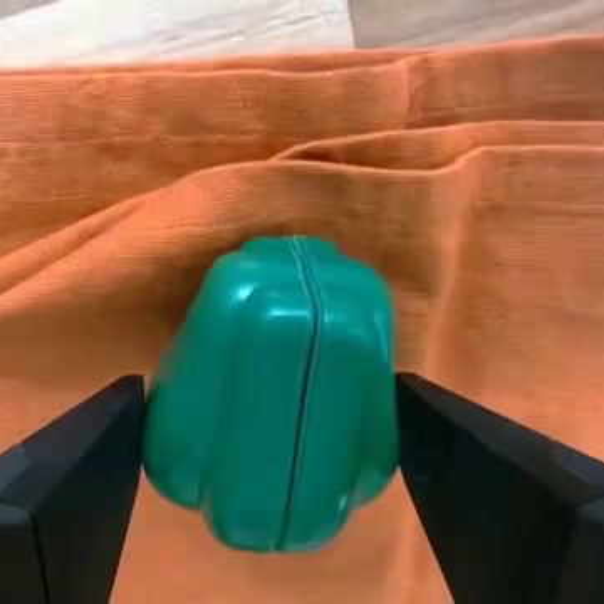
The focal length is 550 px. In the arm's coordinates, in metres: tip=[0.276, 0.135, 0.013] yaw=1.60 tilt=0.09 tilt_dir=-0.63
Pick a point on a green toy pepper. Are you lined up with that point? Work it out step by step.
Green toy pepper: at (274, 395)
Where the gripper would land: (276, 395)
Error right in the image: about -0.002 m
Error up in the image: about 0.015 m
Image right, in the arm's axes = (cos(yaw), sin(yaw)) = (cos(1.60), sin(1.60)) = (-0.029, 1.000)
Image up, in the arm's axes = (-sin(yaw), cos(yaw)) = (-1.000, -0.029)
Move = error right * image right + error up * image up = -0.002 * (-0.029, 1.000) + 0.015 * (-1.000, -0.029) = (-0.015, -0.002) m
New position = tip + move = (0.276, 0.135) + (-0.015, -0.002) = (0.261, 0.133) m
Length of the move = sqrt((-0.015)^2 + (-0.002)^2) = 0.015 m
Lined up (within 0.02 m)? 0.015 < 0.02, so yes
